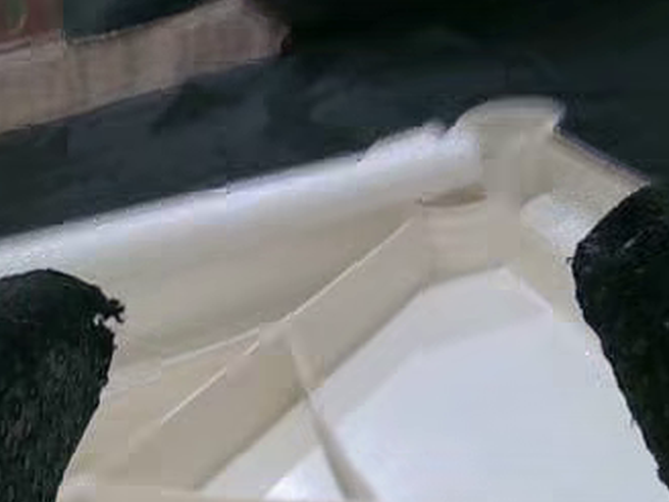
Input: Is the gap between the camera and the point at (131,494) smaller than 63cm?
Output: Yes
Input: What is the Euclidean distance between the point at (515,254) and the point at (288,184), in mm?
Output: 105mm
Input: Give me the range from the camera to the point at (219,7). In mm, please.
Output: 1026mm
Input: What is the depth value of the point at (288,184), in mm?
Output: 380mm
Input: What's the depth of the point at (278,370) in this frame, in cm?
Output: 31.6cm
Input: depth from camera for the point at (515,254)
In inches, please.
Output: 14.7in
